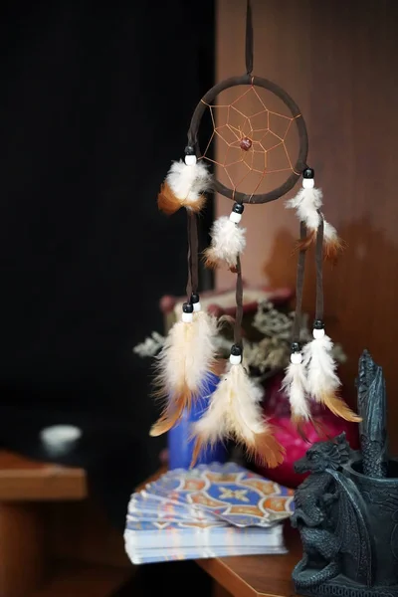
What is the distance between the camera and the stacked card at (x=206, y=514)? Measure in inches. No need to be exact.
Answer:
32
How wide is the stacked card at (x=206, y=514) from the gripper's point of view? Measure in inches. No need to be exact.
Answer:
3
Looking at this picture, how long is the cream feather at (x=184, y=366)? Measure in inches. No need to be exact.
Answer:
3
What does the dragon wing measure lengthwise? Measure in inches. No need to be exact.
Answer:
3
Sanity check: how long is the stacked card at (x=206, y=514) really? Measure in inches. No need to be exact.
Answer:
5
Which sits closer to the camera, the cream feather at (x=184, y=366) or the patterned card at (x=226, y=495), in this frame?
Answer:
cream feather
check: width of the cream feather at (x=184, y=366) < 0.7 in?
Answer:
No
